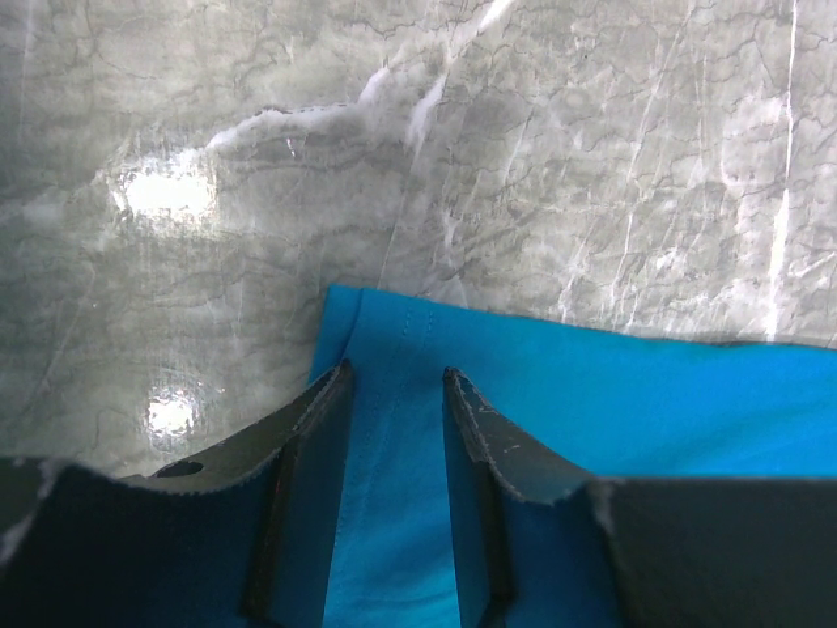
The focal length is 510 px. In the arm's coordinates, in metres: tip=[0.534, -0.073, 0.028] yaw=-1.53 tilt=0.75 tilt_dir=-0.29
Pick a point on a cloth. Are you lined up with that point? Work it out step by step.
Cloth: pixel (623, 404)
Where the gripper would land, going straight down: (390, 370)
Gap right in the image ~ 0.083 m
Gap up in the image ~ -0.017 m
Image right, in the arm's axes = (cos(yaw), sin(yaw)) = (cos(-1.53), sin(-1.53)) = (0.041, -0.999)
Image up, in the arm's axes = (-sin(yaw), cos(yaw)) = (0.999, 0.041)
Move = gap right * image right + gap up * image up = 0.083 * (0.041, -0.999) + (-0.017) * (0.999, 0.041) = (-0.014, -0.084) m
New position = tip + move = (0.534, -0.073) + (-0.014, -0.084) = (0.520, -0.157) m
Distance to move = sqrt((-0.014)**2 + (-0.084)**2) = 0.085 m
Lined up (within 0.02 m)? 0.085 >= 0.02, so no
